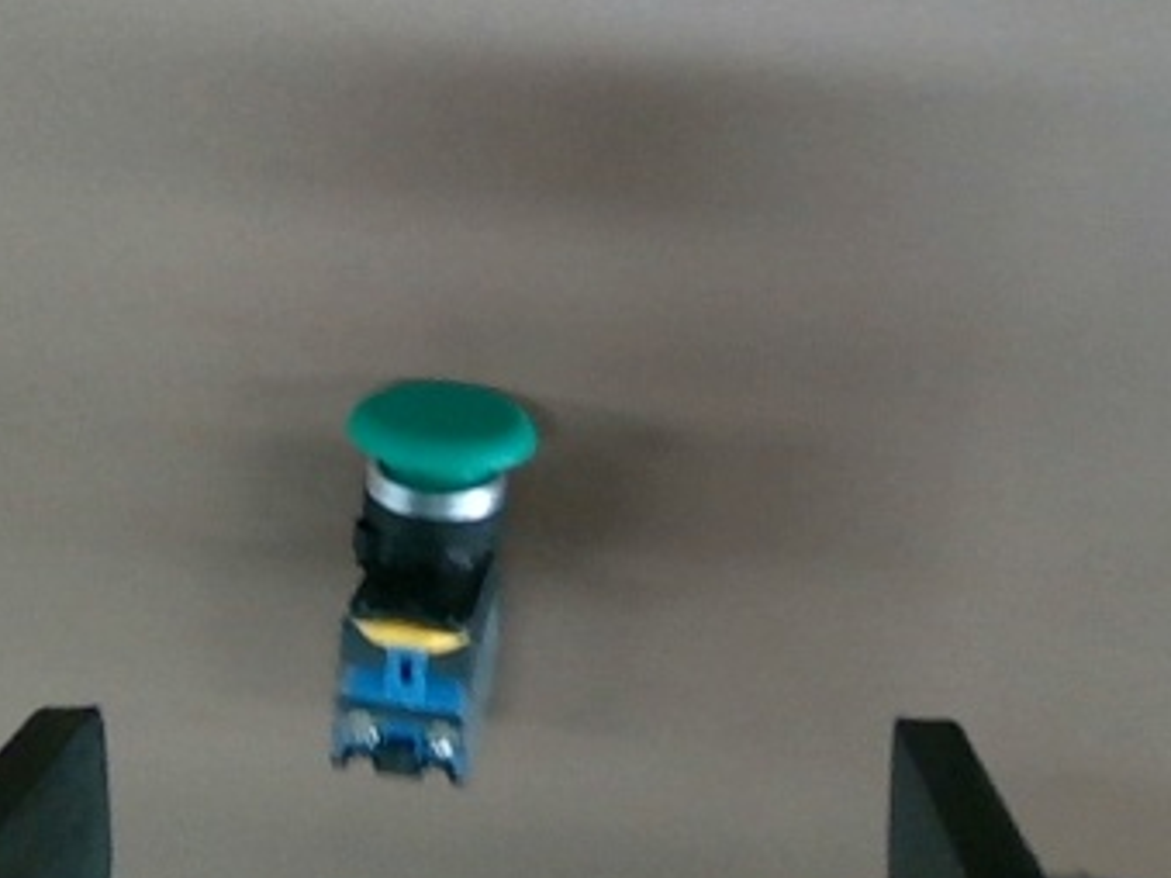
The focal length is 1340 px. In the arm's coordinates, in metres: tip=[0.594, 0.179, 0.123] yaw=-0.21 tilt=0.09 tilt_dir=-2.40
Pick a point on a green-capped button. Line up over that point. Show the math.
Green-capped button: at (440, 433)
Where the gripper would land: (576, 425)
Error right in the picture ≈ -0.025 m
Error up in the picture ≈ 0.006 m
Picture right, in the arm's axes = (cos(yaw), sin(yaw)) = (cos(-0.21), sin(-0.21)) = (0.978, -0.208)
Picture up, in the arm's axes = (-sin(yaw), cos(yaw)) = (0.208, 0.978)
Move = error right · picture right + error up · picture up = -0.025 · (0.978, -0.208) + 0.006 · (0.208, 0.978) = (-0.023, 0.011) m
New position = tip + move = (0.594, 0.179) + (-0.023, 0.011) = (0.571, 0.190) m
Length of the move = √((-0.023)² + 0.011²) = 0.025 m
Lined up before the move (within 0.02 m)? 0.025 ≥ 0.02, so no
